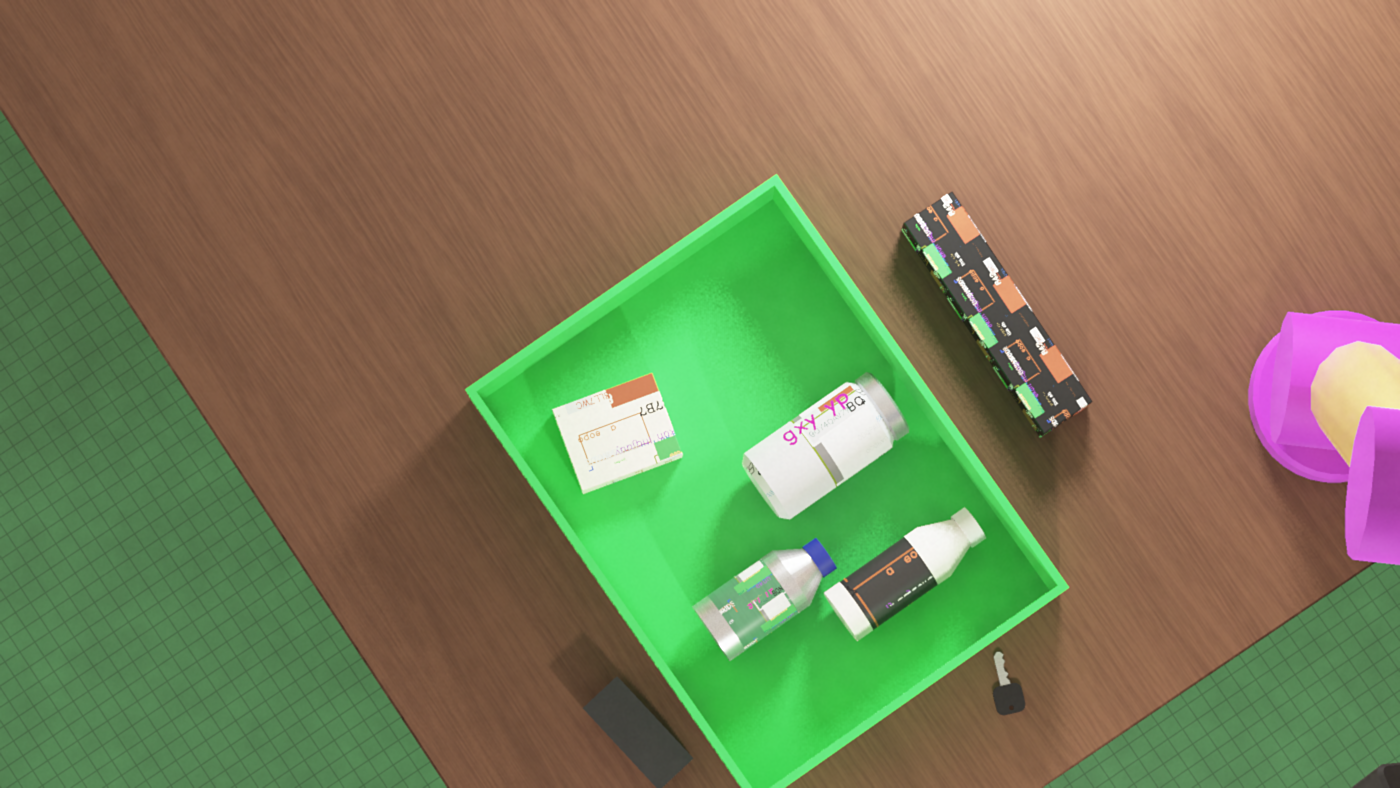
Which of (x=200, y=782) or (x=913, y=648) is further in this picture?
(x=200, y=782)

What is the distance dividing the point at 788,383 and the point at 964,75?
0.291 m

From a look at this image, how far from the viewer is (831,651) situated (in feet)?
10.396

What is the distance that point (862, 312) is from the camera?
10.296ft

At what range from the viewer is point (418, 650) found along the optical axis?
3171 millimetres

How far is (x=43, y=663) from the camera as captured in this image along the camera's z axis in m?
4.075

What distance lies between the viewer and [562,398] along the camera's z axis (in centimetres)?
319.0

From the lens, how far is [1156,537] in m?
3.182

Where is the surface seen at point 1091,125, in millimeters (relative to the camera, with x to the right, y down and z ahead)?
(319, -218, 3217)

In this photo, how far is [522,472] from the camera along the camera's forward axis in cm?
313.1

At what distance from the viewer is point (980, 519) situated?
3.180 meters

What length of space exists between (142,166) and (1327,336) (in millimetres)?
961

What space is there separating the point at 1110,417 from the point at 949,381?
13.3 centimetres

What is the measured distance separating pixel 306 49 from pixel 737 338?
1.391ft

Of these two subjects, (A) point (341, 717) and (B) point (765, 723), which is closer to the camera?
(B) point (765, 723)

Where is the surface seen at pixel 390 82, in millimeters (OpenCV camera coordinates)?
(-252, -254, 3219)
